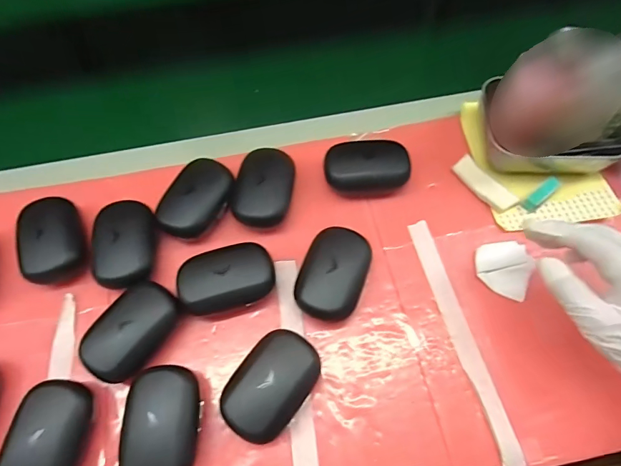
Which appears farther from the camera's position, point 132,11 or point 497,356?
point 132,11

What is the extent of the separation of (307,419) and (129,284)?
7.91 inches

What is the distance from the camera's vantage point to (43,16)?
3.654ft

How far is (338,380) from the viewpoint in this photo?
344 millimetres

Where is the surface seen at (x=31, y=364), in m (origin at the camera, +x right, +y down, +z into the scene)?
(-0.247, 0.117, 0.358)

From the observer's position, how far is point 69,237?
385 mm

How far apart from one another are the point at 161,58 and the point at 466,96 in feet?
4.18

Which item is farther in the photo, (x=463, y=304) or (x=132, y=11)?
(x=132, y=11)

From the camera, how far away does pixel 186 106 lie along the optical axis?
61.91 inches

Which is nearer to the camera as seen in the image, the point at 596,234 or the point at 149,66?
the point at 596,234

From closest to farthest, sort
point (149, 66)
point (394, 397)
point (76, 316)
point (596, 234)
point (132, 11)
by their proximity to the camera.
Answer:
point (596, 234) → point (394, 397) → point (76, 316) → point (132, 11) → point (149, 66)

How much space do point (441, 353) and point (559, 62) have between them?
26.0 cm

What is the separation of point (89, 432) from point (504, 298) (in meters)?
0.37

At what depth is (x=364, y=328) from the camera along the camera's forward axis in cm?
36.3

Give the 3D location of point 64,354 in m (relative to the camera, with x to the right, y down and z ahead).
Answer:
(-0.220, 0.108, 0.361)

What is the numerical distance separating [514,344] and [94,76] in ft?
4.73

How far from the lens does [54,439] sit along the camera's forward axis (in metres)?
0.30

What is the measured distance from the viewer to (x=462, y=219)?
40.4cm

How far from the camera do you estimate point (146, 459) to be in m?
0.29

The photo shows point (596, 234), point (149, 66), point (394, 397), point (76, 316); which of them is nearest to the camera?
point (596, 234)

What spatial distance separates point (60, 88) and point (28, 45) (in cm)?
14.7

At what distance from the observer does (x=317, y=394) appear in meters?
0.34

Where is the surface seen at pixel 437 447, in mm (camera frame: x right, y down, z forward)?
(101, 171, 322)
